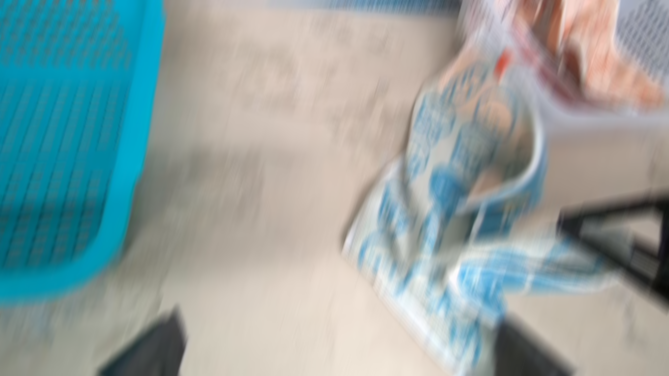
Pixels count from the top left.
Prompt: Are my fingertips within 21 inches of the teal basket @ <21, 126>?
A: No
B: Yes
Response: B

